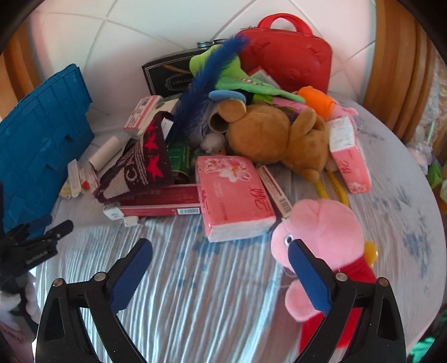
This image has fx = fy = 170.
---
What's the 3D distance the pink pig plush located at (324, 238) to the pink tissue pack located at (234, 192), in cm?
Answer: 11.8
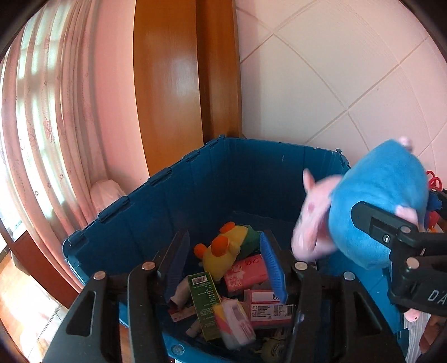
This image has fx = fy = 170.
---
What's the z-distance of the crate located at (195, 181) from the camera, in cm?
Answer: 42.2
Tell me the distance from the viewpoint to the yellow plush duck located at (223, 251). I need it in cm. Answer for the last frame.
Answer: 36.6
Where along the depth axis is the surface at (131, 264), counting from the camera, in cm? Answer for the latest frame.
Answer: 24.8
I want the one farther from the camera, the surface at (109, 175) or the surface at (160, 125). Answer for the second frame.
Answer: surface at (109, 175)
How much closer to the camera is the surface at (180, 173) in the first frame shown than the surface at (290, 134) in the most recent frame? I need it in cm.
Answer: 34.7
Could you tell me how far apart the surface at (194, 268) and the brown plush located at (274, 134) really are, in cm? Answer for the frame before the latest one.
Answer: 22.3
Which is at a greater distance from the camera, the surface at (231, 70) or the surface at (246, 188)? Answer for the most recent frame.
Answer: surface at (246, 188)
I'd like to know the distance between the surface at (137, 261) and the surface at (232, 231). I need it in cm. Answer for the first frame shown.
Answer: 13.2
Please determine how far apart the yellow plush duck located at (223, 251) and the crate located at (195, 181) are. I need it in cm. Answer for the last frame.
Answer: 18.1
